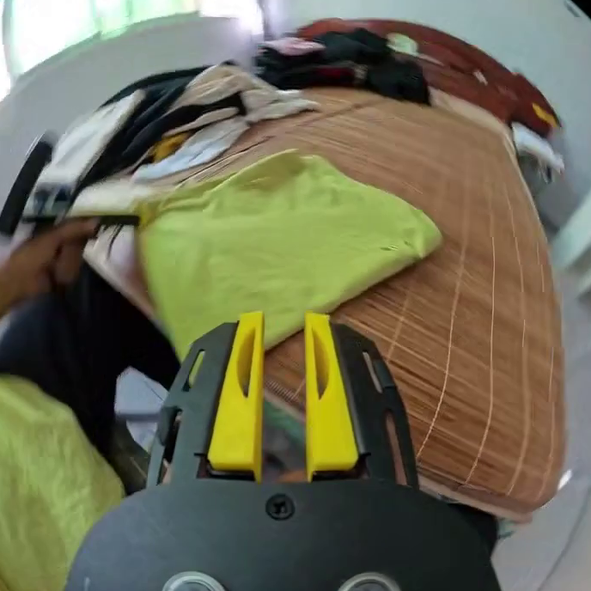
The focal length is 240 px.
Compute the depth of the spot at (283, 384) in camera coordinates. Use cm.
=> 20.7 cm
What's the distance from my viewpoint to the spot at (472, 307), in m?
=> 0.286 m
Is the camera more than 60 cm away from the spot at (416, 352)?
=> Nope
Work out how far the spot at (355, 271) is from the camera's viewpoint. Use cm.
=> 29.4 cm
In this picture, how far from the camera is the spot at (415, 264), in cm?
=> 32.8 cm
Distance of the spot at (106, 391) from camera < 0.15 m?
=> Nope
